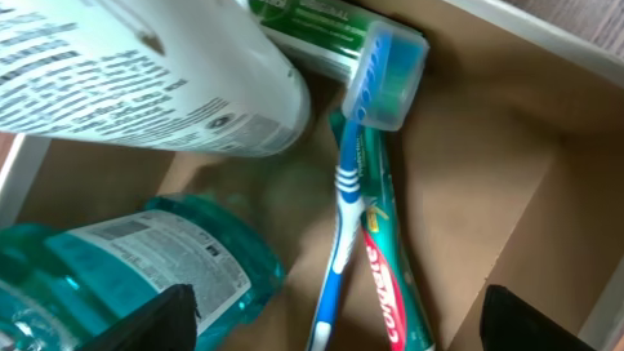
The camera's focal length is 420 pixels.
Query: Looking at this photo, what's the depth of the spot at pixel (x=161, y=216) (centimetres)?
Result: about 18.8 centimetres
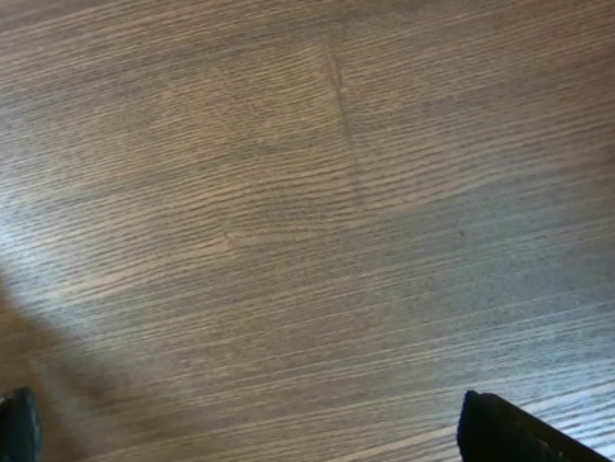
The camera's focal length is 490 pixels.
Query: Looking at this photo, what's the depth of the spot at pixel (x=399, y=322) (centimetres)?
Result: about 26.8 centimetres
